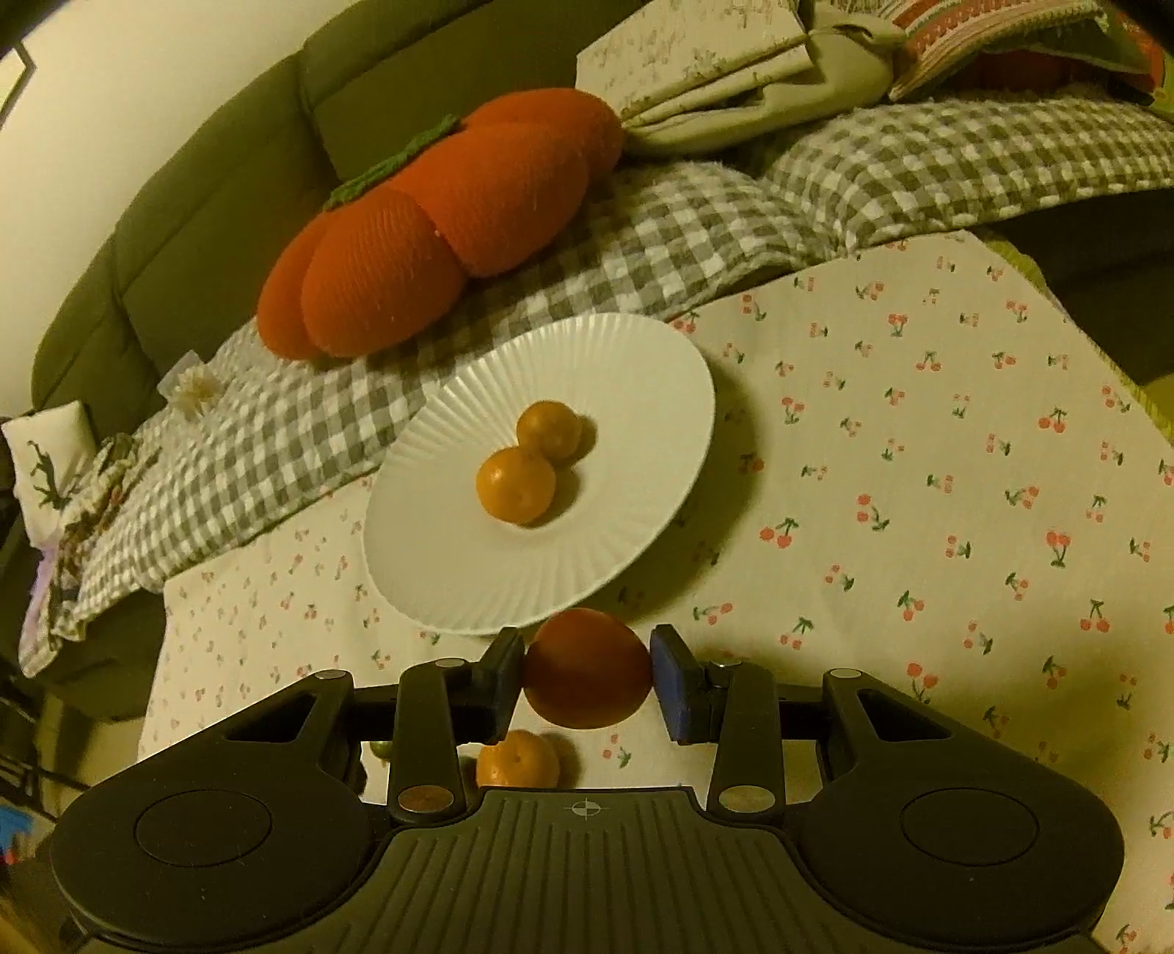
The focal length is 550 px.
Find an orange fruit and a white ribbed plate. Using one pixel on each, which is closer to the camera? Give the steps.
Orange fruit: at (523, 759), depth: about 20.1 cm
White ribbed plate: at (454, 568), depth: about 28.3 cm
Comparison: 20.1 < 28.3
Closer to the camera: orange fruit
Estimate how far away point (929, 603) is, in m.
0.19
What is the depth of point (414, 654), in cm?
28.6
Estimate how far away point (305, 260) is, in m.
0.36
